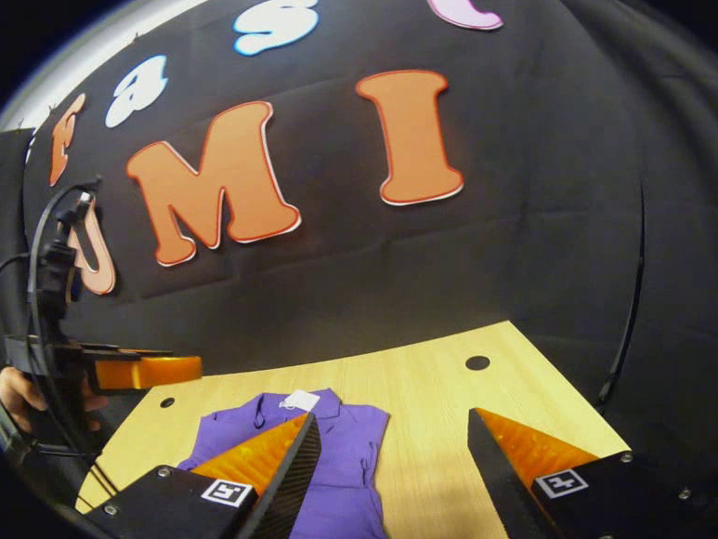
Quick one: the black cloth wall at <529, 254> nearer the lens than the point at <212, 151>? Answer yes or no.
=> no
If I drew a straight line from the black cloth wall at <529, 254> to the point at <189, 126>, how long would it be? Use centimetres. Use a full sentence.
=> Going straight from the black cloth wall at <529, 254> to the point at <189, 126> covers 78.2 centimetres.
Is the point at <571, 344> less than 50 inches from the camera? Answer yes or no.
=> yes
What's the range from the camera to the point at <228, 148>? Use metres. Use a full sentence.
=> The point at <228, 148> has a depth from the camera of 0.480 metres.
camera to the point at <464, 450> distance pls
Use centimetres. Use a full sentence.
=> In this image, the depth of the point at <464, 450> is roughly 34.9 centimetres.
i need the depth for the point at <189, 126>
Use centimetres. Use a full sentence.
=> In camera coordinates, the point at <189, 126> has a depth of 45.8 centimetres.
